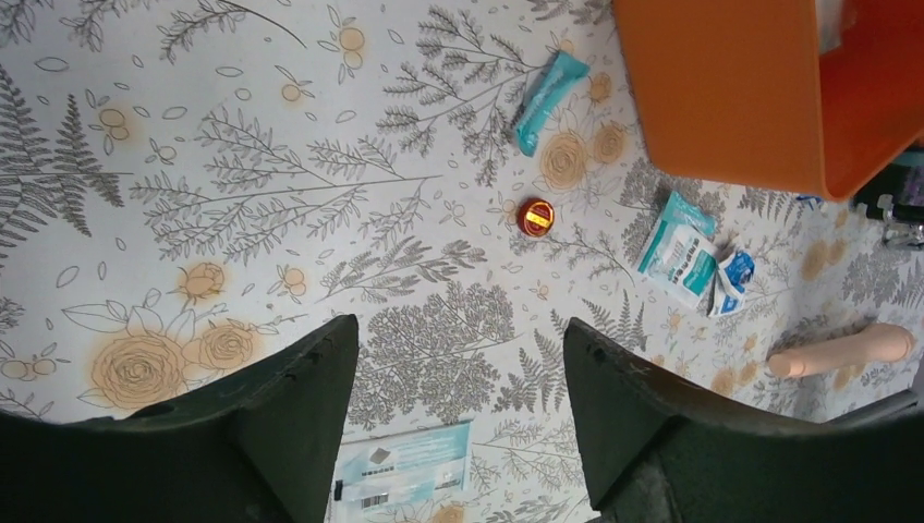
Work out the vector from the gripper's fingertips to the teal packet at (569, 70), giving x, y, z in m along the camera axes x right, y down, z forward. (0.069, -0.144, 0.150)
